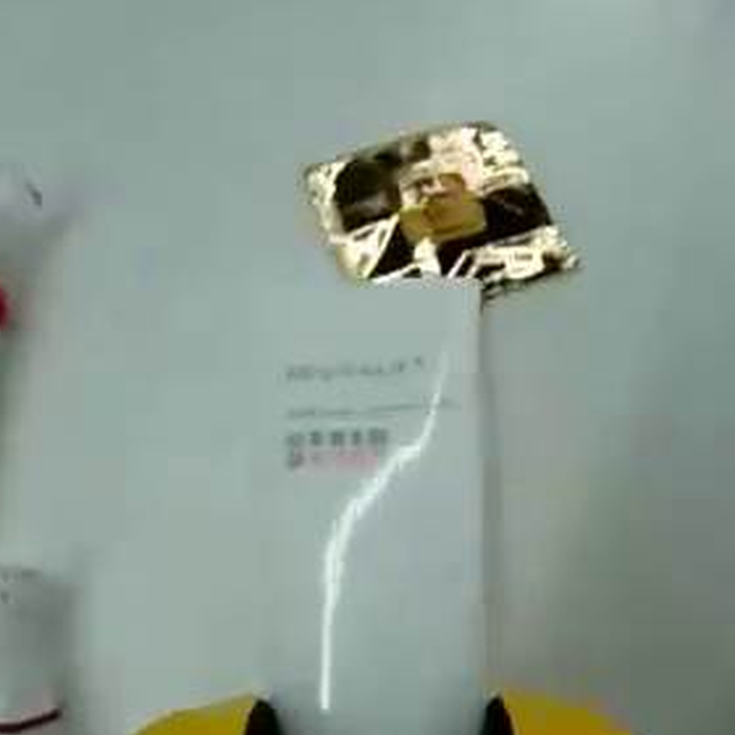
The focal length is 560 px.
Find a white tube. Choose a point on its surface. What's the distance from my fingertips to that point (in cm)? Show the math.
Where the fingertips would meet: pixel (352, 663), depth ≈ 12.4 cm
White tube: pixel (374, 494), depth ≈ 11.1 cm
Forward = object depth - fingertip depth = 11.1 - 12.4 = -1.3 cm
Right of the fingertips ≈ 0.5 cm
Down from the fingertips ≈ -4.1 cm
Distance = √(forward² + right² + down²) = √((-1.3)² + 0.5² + (-4.1)²) = 4.3 cm
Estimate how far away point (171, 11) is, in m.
0.187
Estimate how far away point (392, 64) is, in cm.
16.8
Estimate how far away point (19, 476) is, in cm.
14.3
